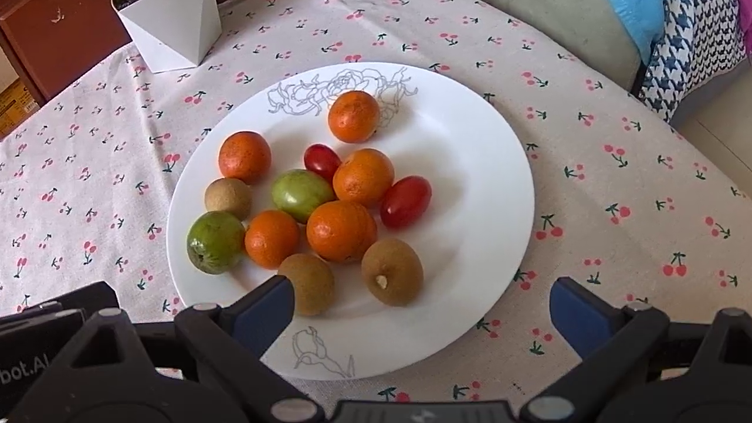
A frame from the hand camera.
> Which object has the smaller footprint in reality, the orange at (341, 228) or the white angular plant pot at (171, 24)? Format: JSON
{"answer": "orange"}
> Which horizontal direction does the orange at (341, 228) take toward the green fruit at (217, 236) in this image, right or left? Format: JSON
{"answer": "left"}
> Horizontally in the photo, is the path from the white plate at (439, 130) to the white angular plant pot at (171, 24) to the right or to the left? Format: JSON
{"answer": "left"}
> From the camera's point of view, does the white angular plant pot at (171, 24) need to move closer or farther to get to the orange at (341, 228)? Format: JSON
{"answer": "closer"}
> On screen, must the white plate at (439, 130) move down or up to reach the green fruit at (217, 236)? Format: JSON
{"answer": "down"}
